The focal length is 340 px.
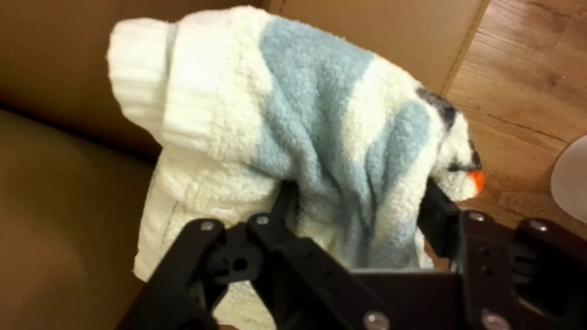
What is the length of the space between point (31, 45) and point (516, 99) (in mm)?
968

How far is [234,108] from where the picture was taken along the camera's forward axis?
144mm

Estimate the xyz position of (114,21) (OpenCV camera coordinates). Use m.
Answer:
(-0.207, -0.165, 0.385)

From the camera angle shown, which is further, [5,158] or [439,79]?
[5,158]

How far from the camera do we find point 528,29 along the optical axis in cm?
80.4

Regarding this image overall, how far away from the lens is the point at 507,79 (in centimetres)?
82.7

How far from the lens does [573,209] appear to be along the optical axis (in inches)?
33.91

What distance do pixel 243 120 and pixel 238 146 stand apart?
0.011m

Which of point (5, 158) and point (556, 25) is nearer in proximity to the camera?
point (5, 158)

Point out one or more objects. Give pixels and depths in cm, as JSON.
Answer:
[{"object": "wooden floor", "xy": [523, 92], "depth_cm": 83.4}, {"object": "towel", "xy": [316, 82], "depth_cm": 14.2}]

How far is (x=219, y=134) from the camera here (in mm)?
144

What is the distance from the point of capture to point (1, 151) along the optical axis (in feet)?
1.191

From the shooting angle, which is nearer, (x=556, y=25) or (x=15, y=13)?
(x=15, y=13)

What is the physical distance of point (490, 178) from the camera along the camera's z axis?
879 mm

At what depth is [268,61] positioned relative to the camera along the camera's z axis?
0.145 m

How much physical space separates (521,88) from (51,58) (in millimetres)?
954

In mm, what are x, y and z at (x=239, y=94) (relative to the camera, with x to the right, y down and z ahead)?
(-24, -30, 144)

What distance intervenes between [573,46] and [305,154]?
985 millimetres
